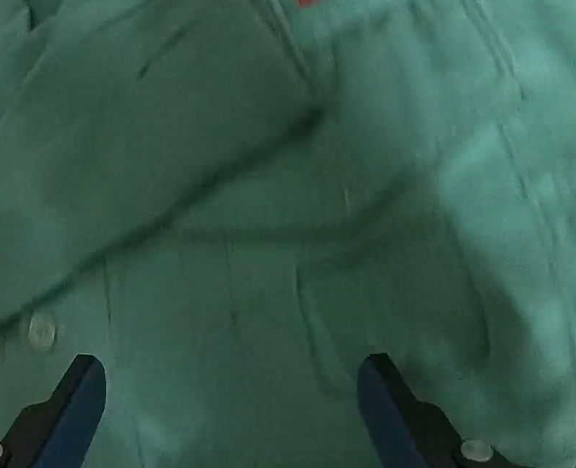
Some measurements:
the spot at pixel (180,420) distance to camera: 14.3 cm
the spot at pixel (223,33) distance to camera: 16.0 cm
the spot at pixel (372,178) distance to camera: 13.0 cm
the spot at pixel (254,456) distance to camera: 13.0 cm
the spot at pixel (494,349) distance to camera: 10.7 cm
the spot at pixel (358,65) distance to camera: 13.6 cm
